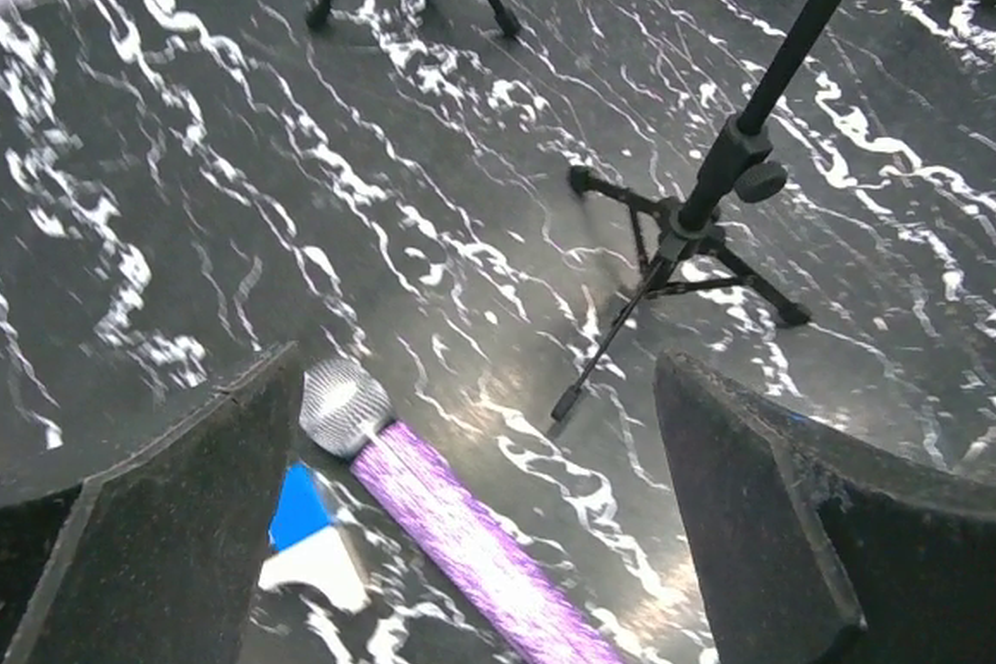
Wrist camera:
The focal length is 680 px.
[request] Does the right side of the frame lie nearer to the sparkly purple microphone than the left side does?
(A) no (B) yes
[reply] A
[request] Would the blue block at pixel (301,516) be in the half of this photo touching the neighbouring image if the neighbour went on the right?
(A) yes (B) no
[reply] B
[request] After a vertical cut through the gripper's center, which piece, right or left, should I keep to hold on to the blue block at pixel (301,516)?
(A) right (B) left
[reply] B
